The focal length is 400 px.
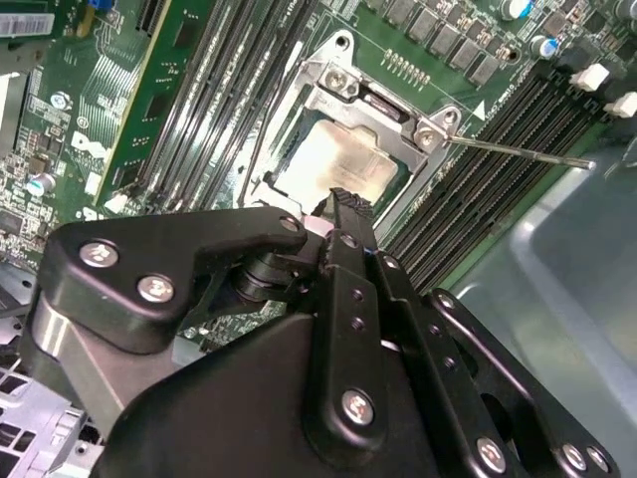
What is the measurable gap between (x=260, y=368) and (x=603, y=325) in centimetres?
13.3

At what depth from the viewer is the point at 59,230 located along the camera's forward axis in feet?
0.222

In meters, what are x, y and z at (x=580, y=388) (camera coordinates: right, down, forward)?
(0.091, 0.052, 0.134)

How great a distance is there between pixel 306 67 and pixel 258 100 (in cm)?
2.4

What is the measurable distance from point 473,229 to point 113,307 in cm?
17.6

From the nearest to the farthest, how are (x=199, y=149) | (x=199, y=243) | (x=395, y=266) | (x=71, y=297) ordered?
(x=71, y=297), (x=199, y=243), (x=395, y=266), (x=199, y=149)

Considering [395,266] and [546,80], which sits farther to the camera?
[546,80]

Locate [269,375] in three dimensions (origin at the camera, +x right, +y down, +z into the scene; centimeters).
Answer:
(-0.8, 2.4, 6.8)

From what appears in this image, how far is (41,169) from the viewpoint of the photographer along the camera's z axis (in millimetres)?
184

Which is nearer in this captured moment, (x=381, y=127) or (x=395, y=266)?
(x=395, y=266)

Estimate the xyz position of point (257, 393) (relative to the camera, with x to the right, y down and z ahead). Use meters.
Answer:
(-0.010, 0.025, 0.064)

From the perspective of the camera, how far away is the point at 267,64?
0.528 ft

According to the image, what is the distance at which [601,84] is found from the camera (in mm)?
150

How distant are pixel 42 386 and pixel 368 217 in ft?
0.751

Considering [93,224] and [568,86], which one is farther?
[568,86]

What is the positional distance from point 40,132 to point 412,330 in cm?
18.6

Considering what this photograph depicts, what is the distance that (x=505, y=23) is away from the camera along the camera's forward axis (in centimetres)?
15.3

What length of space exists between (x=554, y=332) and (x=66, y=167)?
22.8cm

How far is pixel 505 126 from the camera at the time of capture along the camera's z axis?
17.2cm

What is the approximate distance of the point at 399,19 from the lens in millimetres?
148

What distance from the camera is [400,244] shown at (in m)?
0.204

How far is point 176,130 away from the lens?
6.86 inches

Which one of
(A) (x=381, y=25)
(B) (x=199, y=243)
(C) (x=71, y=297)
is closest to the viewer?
(C) (x=71, y=297)
